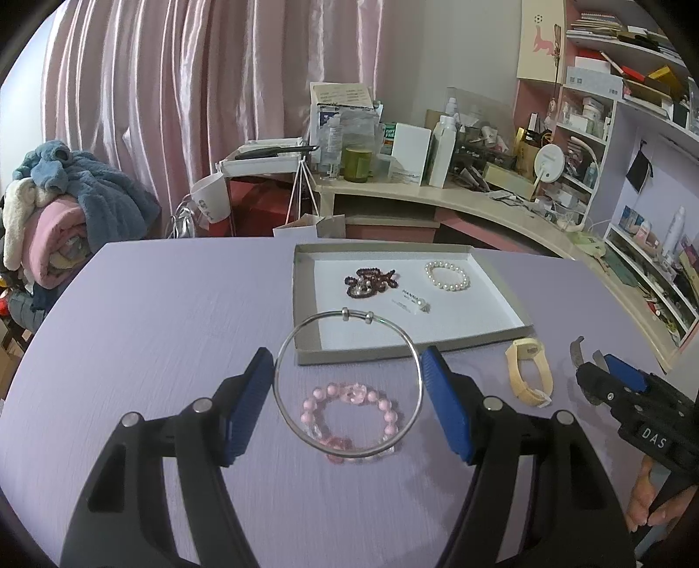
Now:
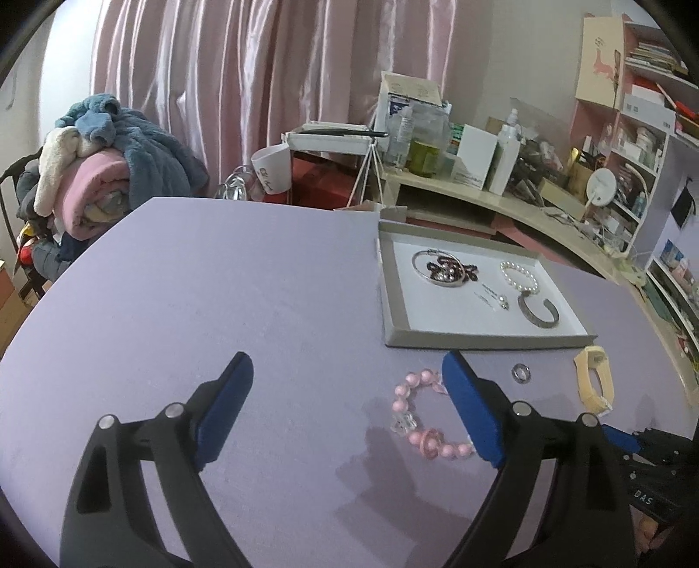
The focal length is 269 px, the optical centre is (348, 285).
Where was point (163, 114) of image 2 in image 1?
[111, 151]
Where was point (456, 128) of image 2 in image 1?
[388, 128]
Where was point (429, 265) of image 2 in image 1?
[347, 280]
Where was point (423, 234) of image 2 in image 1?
[345, 248]
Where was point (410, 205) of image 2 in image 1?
[347, 212]
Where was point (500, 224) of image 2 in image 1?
[444, 217]
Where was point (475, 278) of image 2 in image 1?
[395, 285]
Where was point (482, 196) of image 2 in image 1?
[421, 192]
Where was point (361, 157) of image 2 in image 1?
[293, 174]
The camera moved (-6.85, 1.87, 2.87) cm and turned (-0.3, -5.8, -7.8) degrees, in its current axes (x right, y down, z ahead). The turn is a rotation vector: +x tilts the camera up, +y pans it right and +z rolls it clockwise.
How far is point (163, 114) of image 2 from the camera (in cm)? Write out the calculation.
Same point in image 1: (111, 151)
Lens distortion: too large to triangulate
Estimated depth ≈ 77.5 cm
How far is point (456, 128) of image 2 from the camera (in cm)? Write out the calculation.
Same point in image 1: (388, 128)
Lens distortion: too large to triangulate
Estimated depth ≈ 67.4 cm
